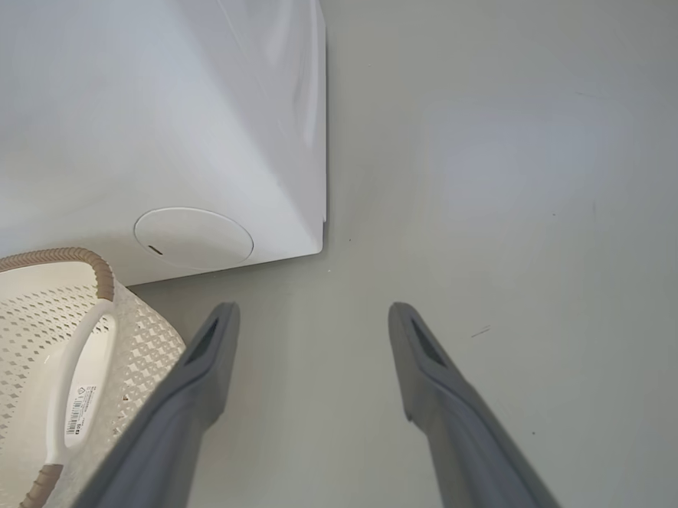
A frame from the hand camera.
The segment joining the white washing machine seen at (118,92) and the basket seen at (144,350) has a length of 191 mm.
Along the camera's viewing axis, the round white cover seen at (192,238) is 308 mm out.
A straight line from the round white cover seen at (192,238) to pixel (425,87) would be 305 mm long.
